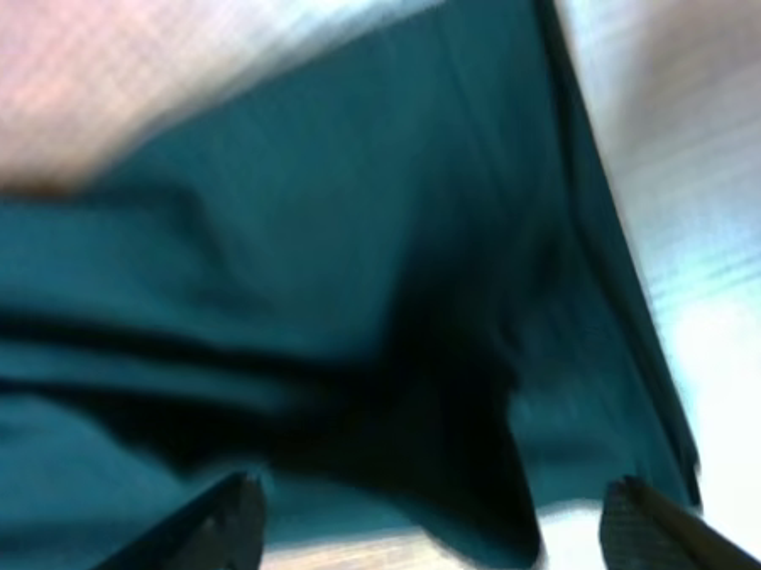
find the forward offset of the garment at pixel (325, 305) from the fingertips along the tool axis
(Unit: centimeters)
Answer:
8.1 cm
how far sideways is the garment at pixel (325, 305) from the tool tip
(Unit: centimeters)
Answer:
3.3 cm left
